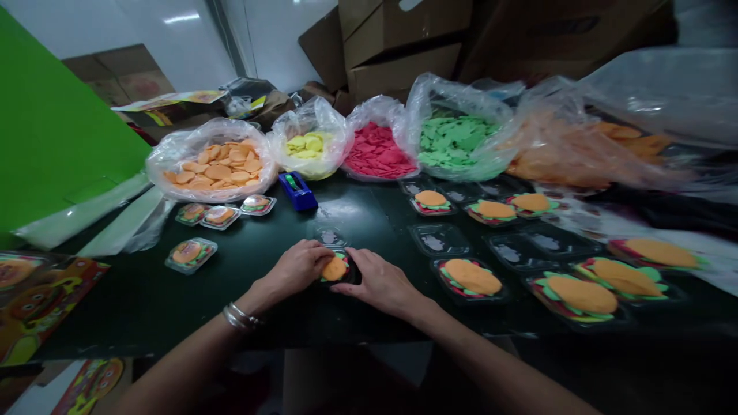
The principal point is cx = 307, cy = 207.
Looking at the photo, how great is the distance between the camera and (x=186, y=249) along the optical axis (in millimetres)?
365

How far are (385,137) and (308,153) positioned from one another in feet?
0.962

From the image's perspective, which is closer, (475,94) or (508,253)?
(508,253)

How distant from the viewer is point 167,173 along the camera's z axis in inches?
21.82

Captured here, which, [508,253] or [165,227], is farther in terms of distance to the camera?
[165,227]

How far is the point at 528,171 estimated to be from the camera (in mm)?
465

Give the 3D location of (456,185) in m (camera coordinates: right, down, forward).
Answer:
(0.390, -0.076, 0.472)

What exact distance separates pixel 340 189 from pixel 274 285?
40.6 cm

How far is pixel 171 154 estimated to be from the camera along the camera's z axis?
2.152ft

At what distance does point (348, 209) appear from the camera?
0.458 meters

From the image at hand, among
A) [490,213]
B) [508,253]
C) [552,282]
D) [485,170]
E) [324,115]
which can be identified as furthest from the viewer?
[324,115]

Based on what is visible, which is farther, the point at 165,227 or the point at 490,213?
the point at 165,227

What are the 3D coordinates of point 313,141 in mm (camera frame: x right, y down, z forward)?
(22, -313, 645)

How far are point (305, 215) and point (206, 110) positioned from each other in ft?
3.444

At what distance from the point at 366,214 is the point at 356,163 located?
0.713 feet

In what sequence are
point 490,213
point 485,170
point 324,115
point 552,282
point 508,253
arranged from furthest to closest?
1. point 324,115
2. point 485,170
3. point 490,213
4. point 508,253
5. point 552,282

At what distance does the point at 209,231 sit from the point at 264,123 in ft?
2.882

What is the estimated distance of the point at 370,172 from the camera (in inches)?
20.79

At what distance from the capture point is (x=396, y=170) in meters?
0.514

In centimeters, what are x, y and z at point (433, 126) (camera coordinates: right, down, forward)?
(38.8, -32.8, 55.3)

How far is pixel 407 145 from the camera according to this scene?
20.72 inches

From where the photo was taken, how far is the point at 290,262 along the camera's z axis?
26.4cm

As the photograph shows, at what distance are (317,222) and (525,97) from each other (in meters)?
0.694
